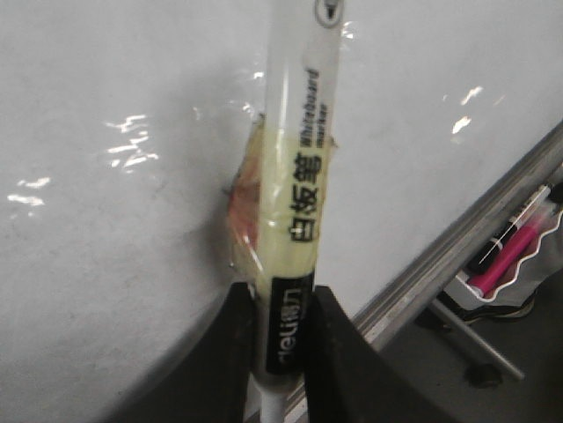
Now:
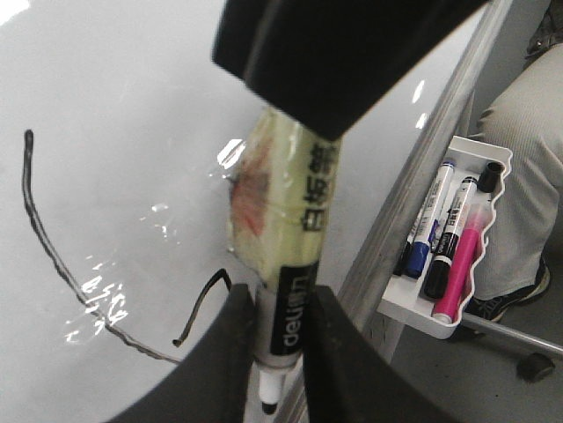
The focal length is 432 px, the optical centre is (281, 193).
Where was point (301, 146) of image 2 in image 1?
moved
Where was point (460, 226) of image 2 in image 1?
[521, 221]
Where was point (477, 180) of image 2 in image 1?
[552, 187]
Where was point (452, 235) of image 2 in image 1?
[511, 225]
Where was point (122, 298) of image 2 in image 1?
hidden
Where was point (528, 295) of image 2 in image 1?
[505, 315]
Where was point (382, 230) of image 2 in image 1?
[509, 183]
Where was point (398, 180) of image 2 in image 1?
[537, 144]
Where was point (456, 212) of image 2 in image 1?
[523, 207]
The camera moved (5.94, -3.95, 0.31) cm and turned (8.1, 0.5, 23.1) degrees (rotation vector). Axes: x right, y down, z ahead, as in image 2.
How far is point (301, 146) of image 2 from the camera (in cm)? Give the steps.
In image 1: it moved, so can't triangulate
Depth by eye ≈ 7.8 cm
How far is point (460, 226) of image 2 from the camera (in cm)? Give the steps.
In image 1: (521, 221)
Lens distortion: small
With the camera's turn undone = (521, 221) rotated by (-8.1, -0.5, -23.1) degrees = (521, 185)
Shift in x = 521 - 460 = 61 px
Pixels from centre = 521 - 281 = 240 px
Depth = (focal length × move right - pixels from centre × move ahead) / shift = (432 × 5.94 - 240 × 0.31) / 61 = (2566.08 - 74.4) / 61 = 2491.68 / 61 = 40.8 cm
